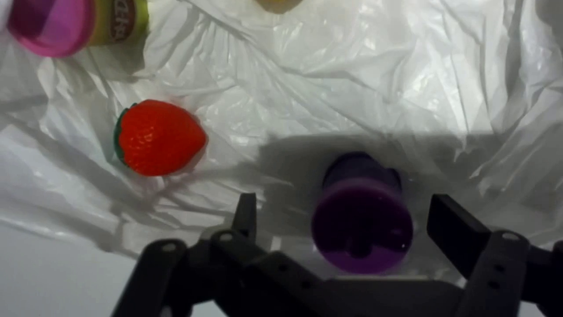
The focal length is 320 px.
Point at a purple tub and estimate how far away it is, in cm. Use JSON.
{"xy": [362, 224], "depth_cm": 14.4}
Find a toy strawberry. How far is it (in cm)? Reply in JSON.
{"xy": [160, 139], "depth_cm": 17.1}
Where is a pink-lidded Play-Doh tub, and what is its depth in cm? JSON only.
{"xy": [55, 25], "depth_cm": 14.8}
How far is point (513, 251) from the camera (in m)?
0.11
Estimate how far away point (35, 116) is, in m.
0.18
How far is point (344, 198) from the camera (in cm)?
14.3
